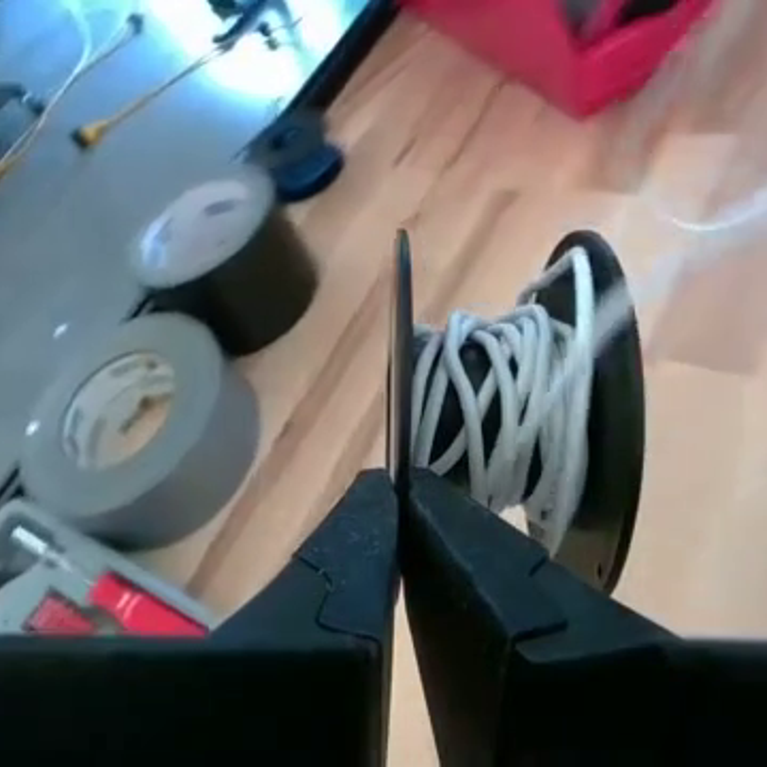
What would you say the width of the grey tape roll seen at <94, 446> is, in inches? 4.7 inches
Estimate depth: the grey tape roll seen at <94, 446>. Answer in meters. 0.429 meters
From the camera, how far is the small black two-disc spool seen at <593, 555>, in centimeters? 12.4 centimeters
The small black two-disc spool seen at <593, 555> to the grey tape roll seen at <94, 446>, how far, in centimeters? 35.9 centimeters
